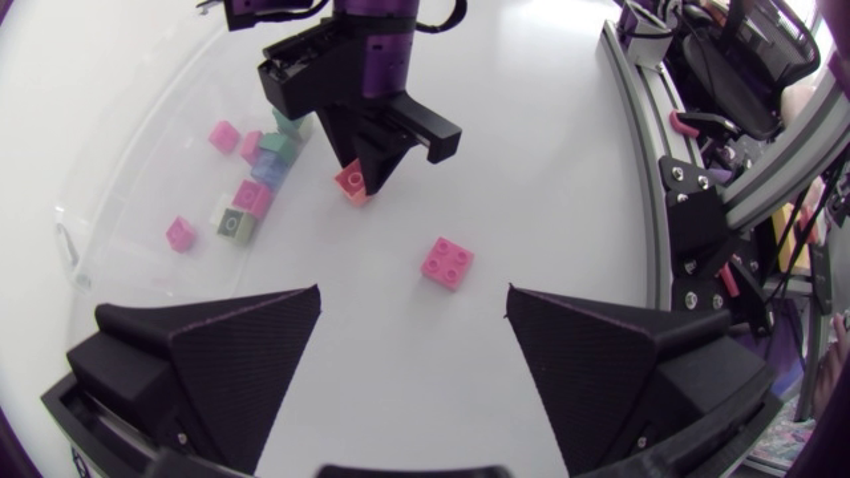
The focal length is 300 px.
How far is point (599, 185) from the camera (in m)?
0.258
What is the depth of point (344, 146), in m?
0.270
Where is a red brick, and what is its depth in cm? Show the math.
Location: (352, 182)
Edges: (345, 166), (356, 205)
Size in the image = sqrt((356 - 345)**2 + (205 - 166)**2) = 41 px
True size ~ 3.8 cm
Distance = focal length * true size / size in the image = 300 * 3.8 / 41 = 27.8 cm
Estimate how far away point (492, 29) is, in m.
0.374
